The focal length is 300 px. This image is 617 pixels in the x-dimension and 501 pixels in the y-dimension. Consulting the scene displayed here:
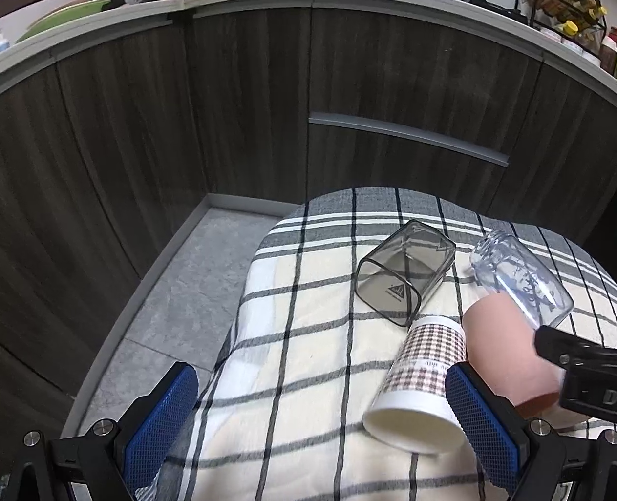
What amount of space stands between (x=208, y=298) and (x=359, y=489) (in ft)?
2.617

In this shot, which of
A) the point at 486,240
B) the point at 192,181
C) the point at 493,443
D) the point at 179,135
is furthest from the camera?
the point at 192,181

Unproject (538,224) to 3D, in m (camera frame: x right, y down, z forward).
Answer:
(0.771, -0.107, 0.792)

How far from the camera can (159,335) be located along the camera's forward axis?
782 millimetres

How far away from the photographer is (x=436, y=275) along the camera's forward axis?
0.813ft

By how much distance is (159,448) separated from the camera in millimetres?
69

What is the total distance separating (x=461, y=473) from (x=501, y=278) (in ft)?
0.659

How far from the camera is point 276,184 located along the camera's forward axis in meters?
1.008

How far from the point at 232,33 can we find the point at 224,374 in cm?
84.5

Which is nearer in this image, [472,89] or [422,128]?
[472,89]

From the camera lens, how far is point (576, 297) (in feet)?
0.948

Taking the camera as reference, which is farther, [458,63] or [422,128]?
[422,128]

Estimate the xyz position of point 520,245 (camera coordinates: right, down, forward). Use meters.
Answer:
(0.224, -0.011, 0.262)

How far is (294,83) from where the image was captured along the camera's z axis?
0.741 metres

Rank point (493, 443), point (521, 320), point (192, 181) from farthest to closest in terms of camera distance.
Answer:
point (192, 181) > point (521, 320) > point (493, 443)

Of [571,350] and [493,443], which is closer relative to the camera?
[493,443]

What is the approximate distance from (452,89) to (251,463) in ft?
2.763

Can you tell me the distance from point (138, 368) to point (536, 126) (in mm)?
1307

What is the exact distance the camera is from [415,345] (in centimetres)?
20.1

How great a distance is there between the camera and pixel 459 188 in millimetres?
817

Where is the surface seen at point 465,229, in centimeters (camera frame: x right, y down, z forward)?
(21.5, -3.2, 37.3)

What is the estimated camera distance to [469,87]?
0.608m

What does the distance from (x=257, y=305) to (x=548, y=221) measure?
0.993 meters
